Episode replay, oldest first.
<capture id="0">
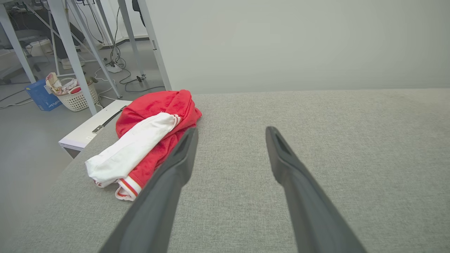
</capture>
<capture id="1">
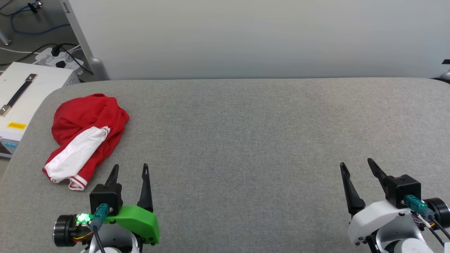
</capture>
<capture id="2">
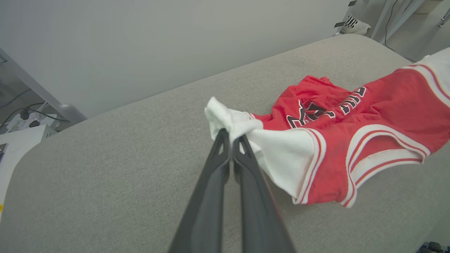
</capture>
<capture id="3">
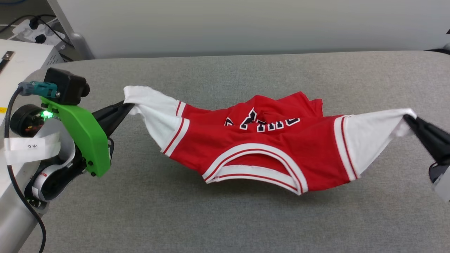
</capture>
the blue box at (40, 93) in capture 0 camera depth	113 cm
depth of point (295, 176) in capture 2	13 cm
